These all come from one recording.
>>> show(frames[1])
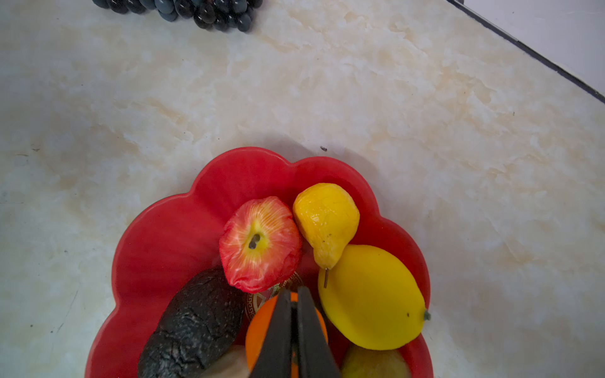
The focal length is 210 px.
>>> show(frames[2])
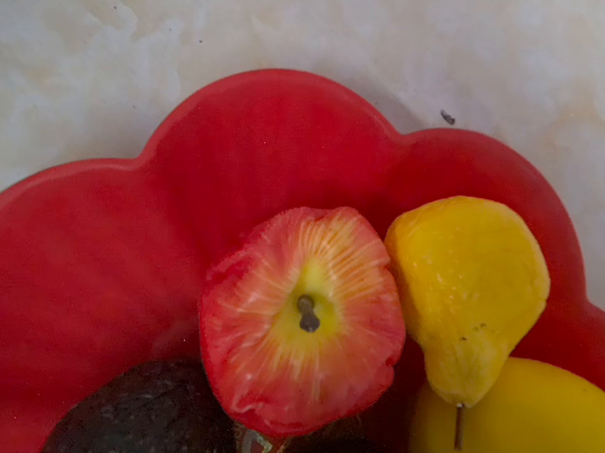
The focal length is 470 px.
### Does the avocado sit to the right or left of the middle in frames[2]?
Left.

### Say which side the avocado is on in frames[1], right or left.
Left.

